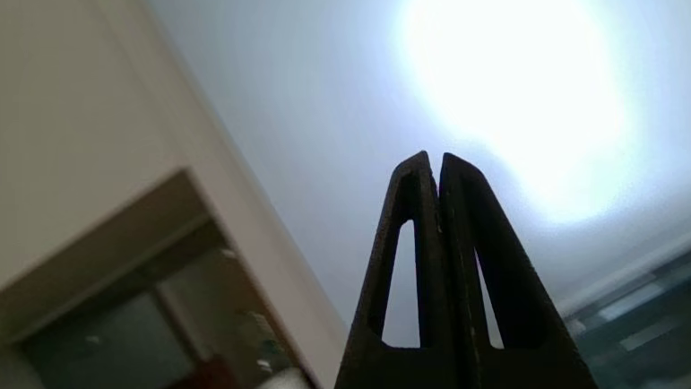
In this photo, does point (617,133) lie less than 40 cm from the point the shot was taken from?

no

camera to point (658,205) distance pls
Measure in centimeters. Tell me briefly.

Point (658,205) sits about 52.6 cm away.

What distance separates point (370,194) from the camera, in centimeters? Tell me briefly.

58.3 cm or so.

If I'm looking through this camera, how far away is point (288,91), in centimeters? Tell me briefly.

Estimated at 59.0 cm.

